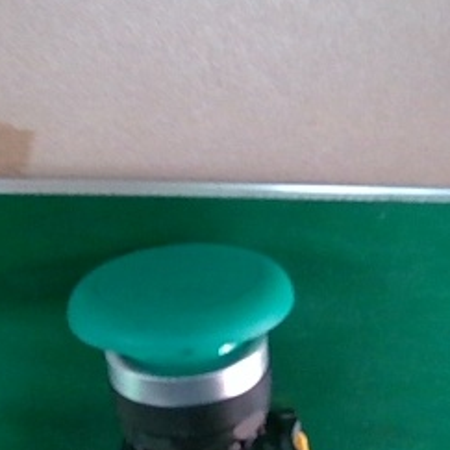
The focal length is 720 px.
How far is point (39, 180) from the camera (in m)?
0.205
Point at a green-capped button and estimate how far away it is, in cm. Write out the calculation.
Position in the image: (173, 308)
Edges: (69, 309), (289, 309)
Apparent span = 289 - 69 = 220 px
Real span ~ 4.0 cm
Depth = focal length * real span / apparent span = 720 * 4.0 / 220 = 13.1 cm
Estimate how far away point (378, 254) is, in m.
0.145
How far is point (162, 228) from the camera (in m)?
0.142
